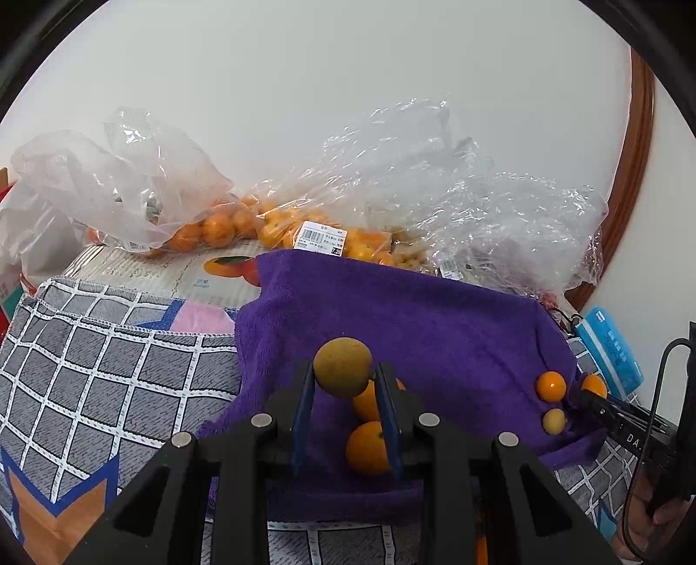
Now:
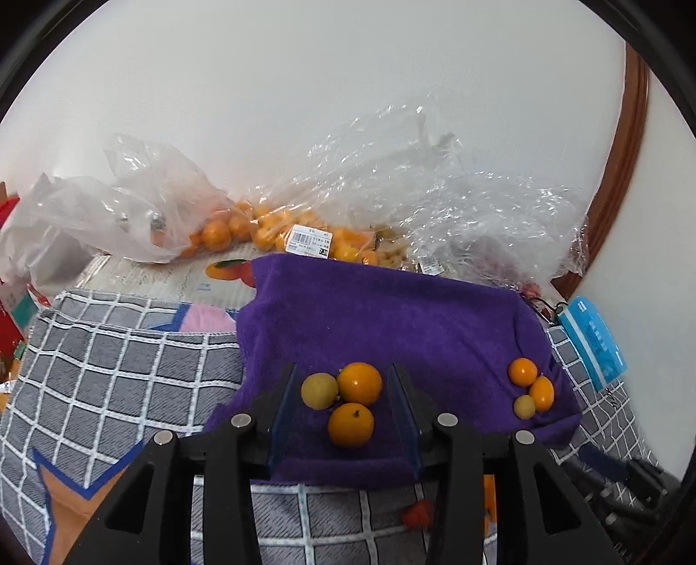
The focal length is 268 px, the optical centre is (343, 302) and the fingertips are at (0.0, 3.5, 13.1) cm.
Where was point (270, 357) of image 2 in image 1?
[277, 359]
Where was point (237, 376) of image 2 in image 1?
[234, 385]
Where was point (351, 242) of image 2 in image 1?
[367, 242]
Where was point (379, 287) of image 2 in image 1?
[397, 290]
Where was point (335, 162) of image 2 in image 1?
[351, 156]
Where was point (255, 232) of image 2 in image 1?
[261, 228]
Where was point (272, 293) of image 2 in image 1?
[280, 289]
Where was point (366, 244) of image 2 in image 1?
[382, 245]
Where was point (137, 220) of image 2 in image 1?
[132, 201]
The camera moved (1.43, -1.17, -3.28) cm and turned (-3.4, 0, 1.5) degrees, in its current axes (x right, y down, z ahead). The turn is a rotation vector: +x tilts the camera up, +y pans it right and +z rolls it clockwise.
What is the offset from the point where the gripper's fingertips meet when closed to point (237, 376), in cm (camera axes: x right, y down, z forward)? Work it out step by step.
In image 1: (234, 385)
Lens distortion: small
With the camera's turn undone = (234, 385) rotated by (3.4, 0, -1.5) degrees = (238, 371)
Parallax in y = 371 − 376 = -5 px, too small to triangulate
Depth by eye ≈ 19.5 cm
Right of the camera ≈ -8.4 cm
Down from the camera ≈ 5.8 cm
Offset = (right, down, depth) − fingertips = (-8.4, 5.8, 19.5) − (0.0, 3.5, 13.1) = (-8.4, 2.3, 6.4) cm
Between the fingers? no
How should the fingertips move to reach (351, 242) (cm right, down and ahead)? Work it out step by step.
In image 1: (367, 242)
Lens distortion: small
With the camera's turn undone = (367, 242) rotated by (3.4, 0, -1.5) degrees = (366, 224)
Parallax in y = 224 − 242 = -18 px
Pixels from centre = 224 − 302 = -78 px
Depth = (focal length × move down − pixels from centre × move ahead) / parallax = (268 × (-1.17) − (-78) × (-3.28)) / (-18) = (-313.56 − 255.84) / (-18) = -569.4 / (-18) = 31.6 cm
Right of the camera = (x − centre x) × depth / focal length = (351 − 343) × 31.6 / 268 = 0.9 cm
Down from the camera = (y − centre y) × depth / focal length = (242 − 302) × 31.6 / 268 = -7.1 cm
Offset = (right, down, depth) − fingertips = (0.9, -7.1, 31.6) − (0.0, 3.5, 13.1) = (0.9, -10.6, 18.5) cm
Between the fingers? no
